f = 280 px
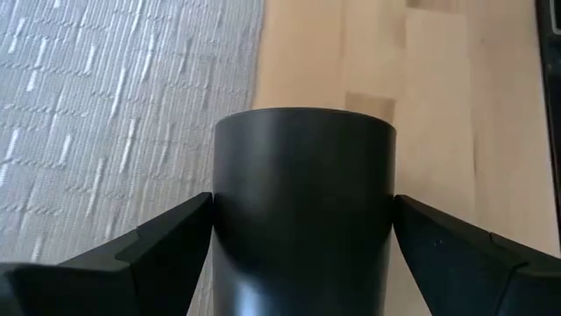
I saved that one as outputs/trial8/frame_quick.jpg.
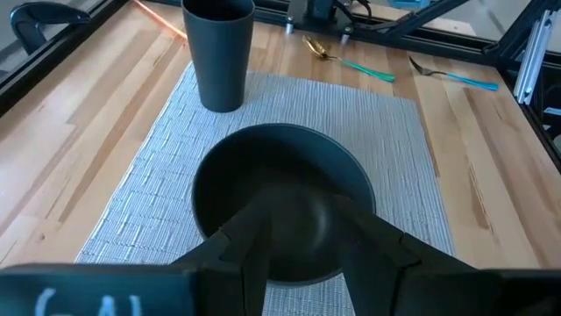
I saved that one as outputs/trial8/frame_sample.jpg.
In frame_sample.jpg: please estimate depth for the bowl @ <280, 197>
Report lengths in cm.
30.2 cm

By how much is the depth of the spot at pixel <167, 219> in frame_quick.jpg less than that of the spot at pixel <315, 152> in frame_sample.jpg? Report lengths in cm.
20.9 cm

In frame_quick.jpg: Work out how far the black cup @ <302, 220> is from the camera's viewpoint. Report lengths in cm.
8.7 cm

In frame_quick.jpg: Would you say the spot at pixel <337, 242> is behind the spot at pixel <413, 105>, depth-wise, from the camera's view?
Nope

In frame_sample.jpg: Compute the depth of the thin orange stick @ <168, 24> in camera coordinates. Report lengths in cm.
50.7 cm

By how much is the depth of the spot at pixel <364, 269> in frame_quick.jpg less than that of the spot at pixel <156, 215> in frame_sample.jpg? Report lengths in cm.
19.7 cm

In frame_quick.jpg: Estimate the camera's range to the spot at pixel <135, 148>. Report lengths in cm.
16.4 cm

